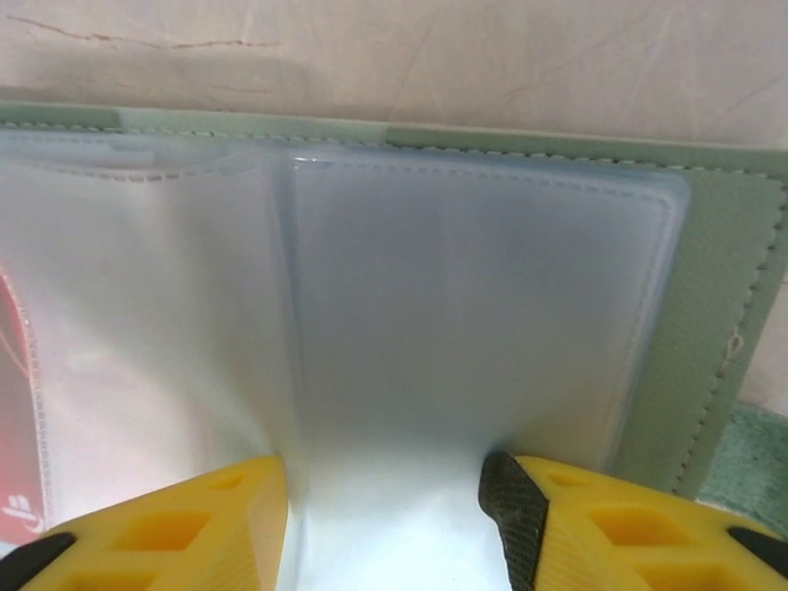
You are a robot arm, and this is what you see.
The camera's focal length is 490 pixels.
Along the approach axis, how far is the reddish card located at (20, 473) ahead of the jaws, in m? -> Approximately 0.008 metres
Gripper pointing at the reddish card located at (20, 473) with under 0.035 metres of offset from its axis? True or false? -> False
